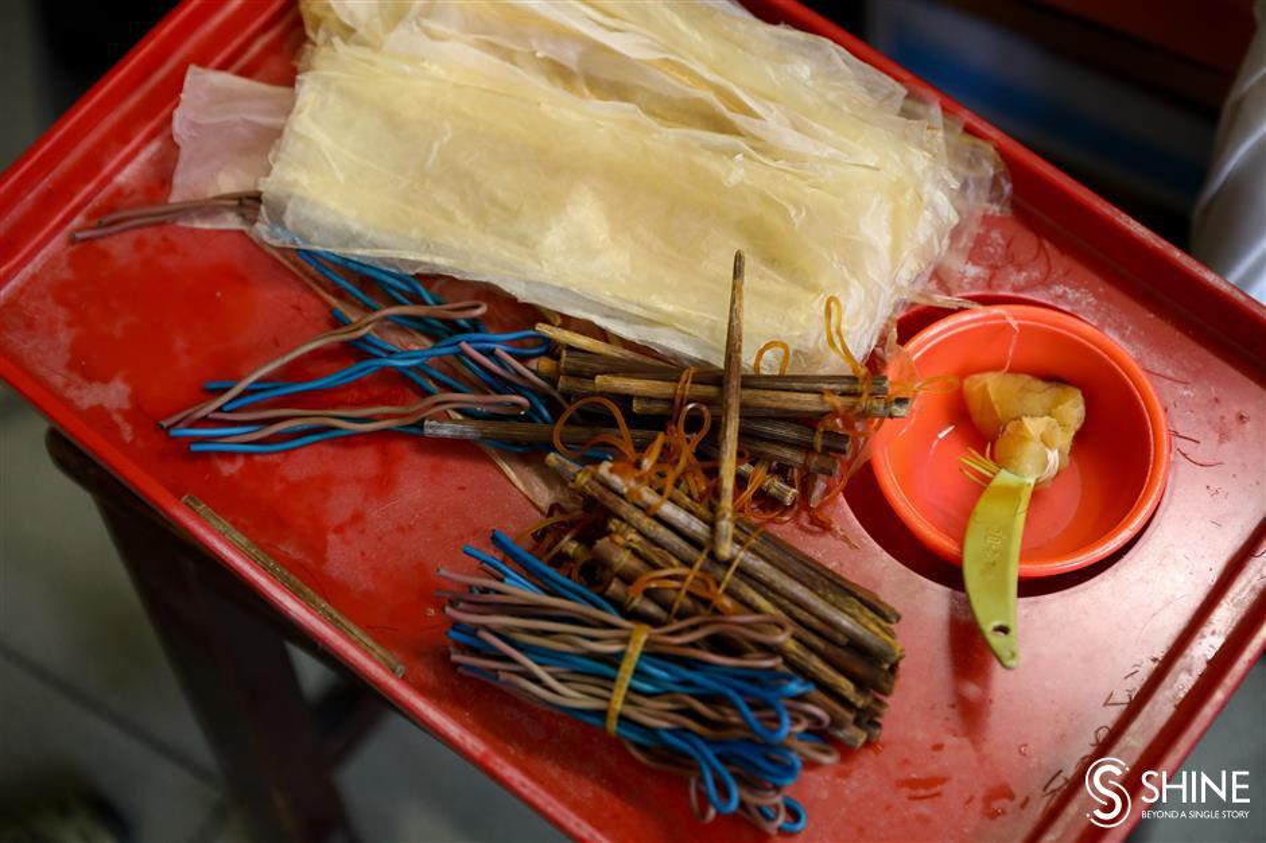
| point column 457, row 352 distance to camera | 71.2 centimetres |
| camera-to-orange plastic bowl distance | 71.9 centimetres |
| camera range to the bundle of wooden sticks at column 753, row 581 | 65.3 centimetres |
